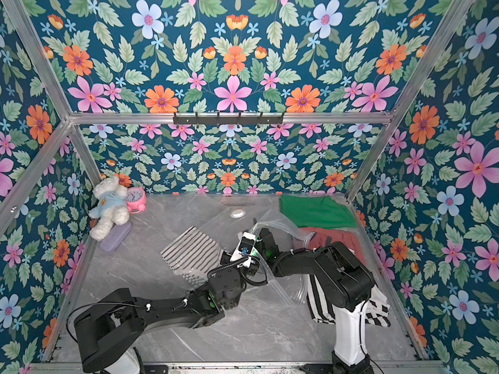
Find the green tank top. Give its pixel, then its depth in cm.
(308, 211), 115.8 cm
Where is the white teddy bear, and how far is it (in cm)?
(111, 207), 107.8 cm
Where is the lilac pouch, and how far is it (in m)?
(117, 233), 1.045 m
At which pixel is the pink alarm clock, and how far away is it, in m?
(136, 197), 1.188 m
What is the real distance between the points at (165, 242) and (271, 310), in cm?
49.0
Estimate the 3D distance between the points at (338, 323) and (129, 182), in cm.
100.3
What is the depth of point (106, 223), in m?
1.054
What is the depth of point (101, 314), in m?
0.462
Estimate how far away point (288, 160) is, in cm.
112.3
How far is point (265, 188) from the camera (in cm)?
123.9
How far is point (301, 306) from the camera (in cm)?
89.2
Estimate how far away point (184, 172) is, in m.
1.164
